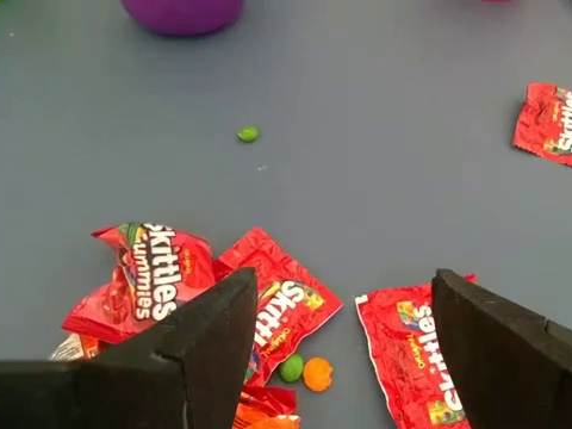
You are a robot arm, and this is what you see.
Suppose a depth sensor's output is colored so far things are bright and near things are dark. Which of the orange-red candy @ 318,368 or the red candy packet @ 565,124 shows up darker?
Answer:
the orange-red candy
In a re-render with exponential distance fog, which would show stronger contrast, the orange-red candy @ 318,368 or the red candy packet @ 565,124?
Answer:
the orange-red candy
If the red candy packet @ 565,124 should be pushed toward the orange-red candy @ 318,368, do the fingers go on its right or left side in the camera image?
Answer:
right
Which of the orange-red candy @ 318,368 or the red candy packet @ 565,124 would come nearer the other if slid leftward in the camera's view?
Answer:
the red candy packet
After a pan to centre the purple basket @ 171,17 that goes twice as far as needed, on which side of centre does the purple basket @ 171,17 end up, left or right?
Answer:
right
